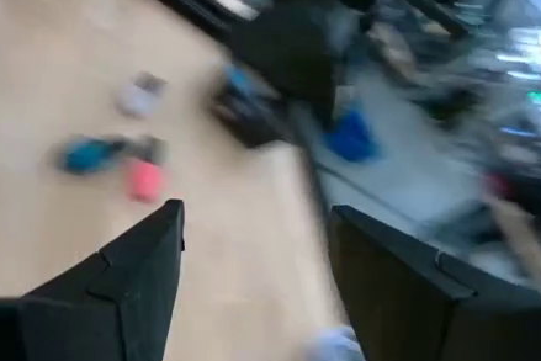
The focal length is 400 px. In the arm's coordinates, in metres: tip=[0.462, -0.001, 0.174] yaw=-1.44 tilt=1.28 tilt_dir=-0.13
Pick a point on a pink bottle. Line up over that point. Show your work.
Pink bottle: pixel (146, 182)
Where the gripper would land: below the image
Offset right in the image: about 0.045 m
Offset up in the image: about 0.144 m
Image right, in the arm's axes = (cos(yaw), sin(yaw)) = (cos(-1.44), sin(-1.44)) = (0.130, -0.991)
Image up, in the arm's axes = (-sin(yaw), cos(yaw)) = (0.991, 0.130)
Move = offset right * image right + offset up * image up = 0.045 * (0.130, -0.991) + 0.144 * (0.991, 0.130) = (0.149, -0.026) m
Goal = tip + move = (0.462, -0.001) + (0.149, -0.026) = (0.611, -0.027) m
Distance to move = sqrt(0.149^2 + (-0.026)^2) = 0.151 m
Lined up to begin with (within 0.02 m)? 0.151 >= 0.02, so no
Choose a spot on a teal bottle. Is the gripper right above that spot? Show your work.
Teal bottle: pixel (91, 154)
Where the gripper would land: below the image
Offset right in the image: about -0.004 m
Offset up in the image: about 0.141 m
Image right, in the arm's axes = (cos(yaw), sin(yaw)) = (cos(-1.44), sin(-1.44)) = (0.130, -0.991)
Image up, in the arm's axes = (-sin(yaw), cos(yaw)) = (0.991, 0.130)
Move = offset right * image right + offset up * image up = -0.004 * (0.130, -0.991) + 0.141 * (0.991, 0.130) = (0.139, 0.022) m
Goal = tip + move = (0.462, -0.001) + (0.139, 0.022) = (0.601, 0.021) m
Distance to move = sqrt(0.139^2 + 0.022^2) = 0.141 m
Lined up (within 0.02 m)? 0.141 >= 0.02, so no
